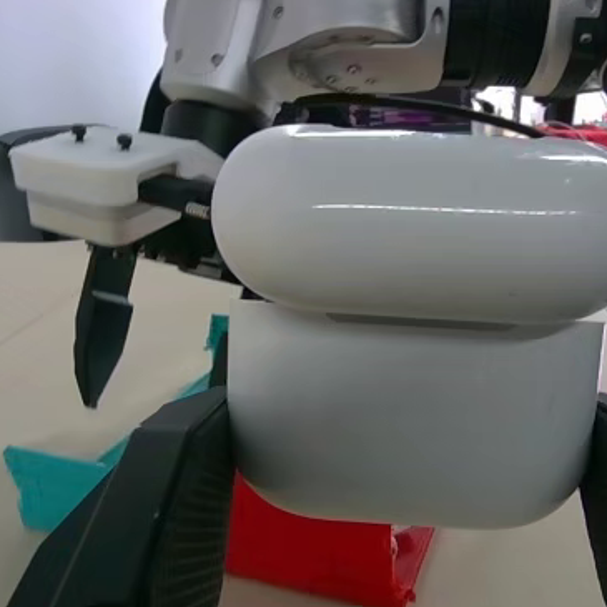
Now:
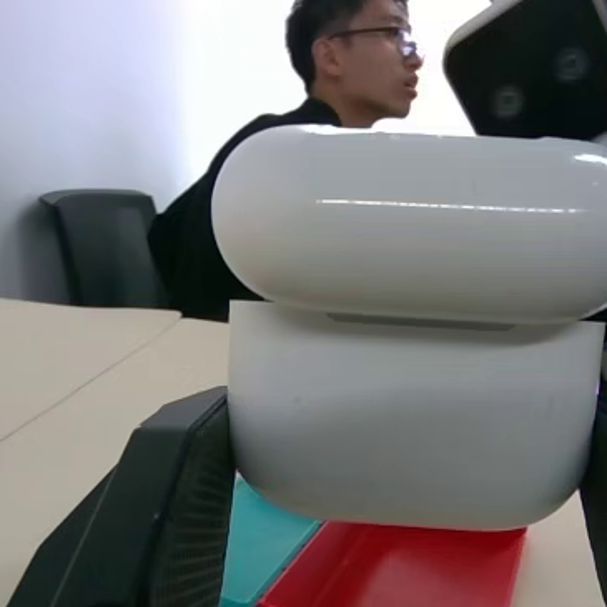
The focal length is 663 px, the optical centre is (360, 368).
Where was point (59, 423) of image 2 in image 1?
[22, 347]
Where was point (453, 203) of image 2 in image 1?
moved
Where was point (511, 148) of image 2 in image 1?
on the gripper
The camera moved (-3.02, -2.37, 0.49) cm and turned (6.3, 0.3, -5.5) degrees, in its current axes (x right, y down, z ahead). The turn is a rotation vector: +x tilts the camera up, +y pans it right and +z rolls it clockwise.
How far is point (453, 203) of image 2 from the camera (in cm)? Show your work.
In image 1: it moved, so can't triangulate
Depth by eye ≈ 7.5 cm
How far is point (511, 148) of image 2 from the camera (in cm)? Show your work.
In image 1: it moves with the camera, so can't triangulate
Depth by eye ≈ 7.8 cm
